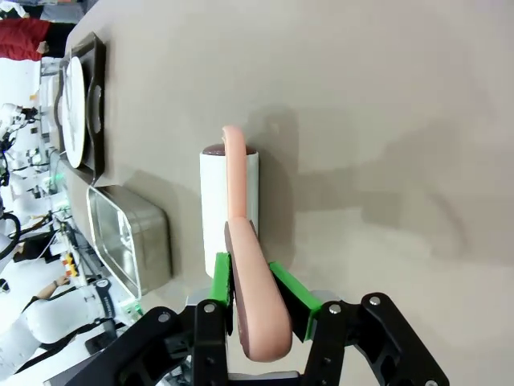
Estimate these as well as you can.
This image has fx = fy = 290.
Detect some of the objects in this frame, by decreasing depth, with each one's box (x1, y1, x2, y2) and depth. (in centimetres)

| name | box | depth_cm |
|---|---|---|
| white plate | [61, 56, 85, 168] | 55.1 |
| black tray | [55, 33, 106, 185] | 45.9 |
| metal rectangular container | [87, 186, 171, 300] | 35.0 |
| white cylindrical container | [200, 144, 259, 277] | 19.2 |

